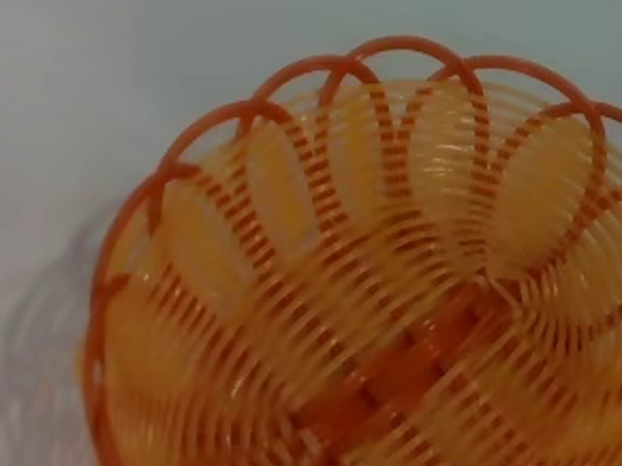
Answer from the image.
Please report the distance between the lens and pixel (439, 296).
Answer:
Approx. 32.4 cm.
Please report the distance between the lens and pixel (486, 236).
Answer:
Approx. 33.8 cm.
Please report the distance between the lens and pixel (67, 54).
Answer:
Approx. 34.1 cm.
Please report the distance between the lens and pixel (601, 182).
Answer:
Approx. 34.7 cm.
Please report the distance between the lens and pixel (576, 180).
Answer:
Approx. 34.6 cm.
